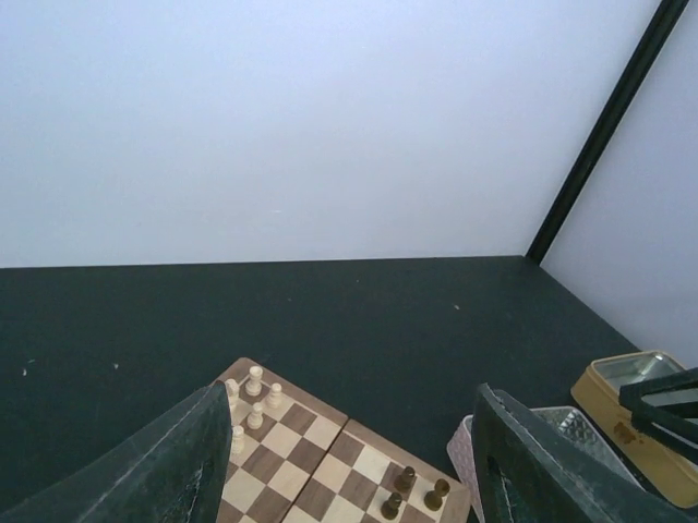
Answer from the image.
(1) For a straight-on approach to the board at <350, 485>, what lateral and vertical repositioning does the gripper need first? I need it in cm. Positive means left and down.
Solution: 0.3, 28.9
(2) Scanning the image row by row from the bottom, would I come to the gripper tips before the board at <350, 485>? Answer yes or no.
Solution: no
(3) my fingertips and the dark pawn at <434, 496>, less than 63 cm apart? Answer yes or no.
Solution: yes
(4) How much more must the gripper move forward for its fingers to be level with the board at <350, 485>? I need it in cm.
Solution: 19.9
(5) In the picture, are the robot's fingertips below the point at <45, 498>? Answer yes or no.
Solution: no
